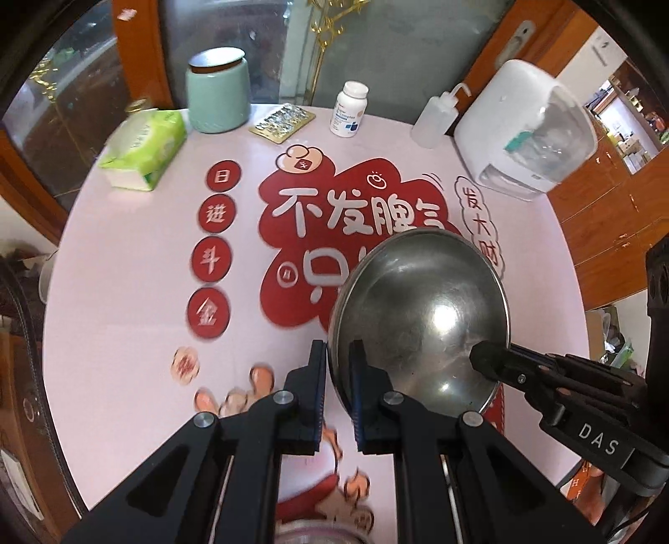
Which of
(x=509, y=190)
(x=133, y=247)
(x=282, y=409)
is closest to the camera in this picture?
(x=282, y=409)

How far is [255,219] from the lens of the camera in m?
0.32

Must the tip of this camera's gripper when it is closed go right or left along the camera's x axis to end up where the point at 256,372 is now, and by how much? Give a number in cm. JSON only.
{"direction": "left", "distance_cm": 8.5}

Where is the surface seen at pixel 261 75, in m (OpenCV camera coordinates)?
(-0.140, -0.413, 0.370)

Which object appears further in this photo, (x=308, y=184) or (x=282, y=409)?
(x=308, y=184)

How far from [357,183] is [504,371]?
34.2 cm

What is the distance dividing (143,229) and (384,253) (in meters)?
0.34

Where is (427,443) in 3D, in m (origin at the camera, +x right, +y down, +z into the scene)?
(0.026, 0.043, 0.056)

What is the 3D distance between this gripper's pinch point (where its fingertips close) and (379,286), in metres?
0.04

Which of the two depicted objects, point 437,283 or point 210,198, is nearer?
point 437,283

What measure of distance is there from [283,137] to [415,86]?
0.32 meters

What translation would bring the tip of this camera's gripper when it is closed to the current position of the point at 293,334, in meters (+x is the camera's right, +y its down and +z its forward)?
(-0.045, 0.023, 0.159)

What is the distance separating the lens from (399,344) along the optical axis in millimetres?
139

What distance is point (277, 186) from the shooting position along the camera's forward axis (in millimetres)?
347

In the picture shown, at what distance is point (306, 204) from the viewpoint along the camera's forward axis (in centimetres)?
34.7

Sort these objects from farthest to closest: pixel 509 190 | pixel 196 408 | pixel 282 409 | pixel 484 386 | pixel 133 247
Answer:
pixel 509 190
pixel 133 247
pixel 196 408
pixel 484 386
pixel 282 409

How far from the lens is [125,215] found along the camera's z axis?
28.2 centimetres

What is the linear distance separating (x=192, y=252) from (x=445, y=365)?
11.93 inches

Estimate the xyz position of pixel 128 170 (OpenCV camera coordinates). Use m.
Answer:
(-0.292, -0.163, 0.253)

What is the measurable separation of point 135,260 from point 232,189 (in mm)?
170

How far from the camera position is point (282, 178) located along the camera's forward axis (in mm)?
353

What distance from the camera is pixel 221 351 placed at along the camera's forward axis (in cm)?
26.6

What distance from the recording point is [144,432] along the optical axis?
0.21 metres

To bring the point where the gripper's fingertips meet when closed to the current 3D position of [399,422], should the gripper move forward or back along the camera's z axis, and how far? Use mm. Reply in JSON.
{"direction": "back", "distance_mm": 63}

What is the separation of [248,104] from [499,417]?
0.68m

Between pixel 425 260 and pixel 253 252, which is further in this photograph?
pixel 253 252

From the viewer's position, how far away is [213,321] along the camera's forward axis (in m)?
0.27
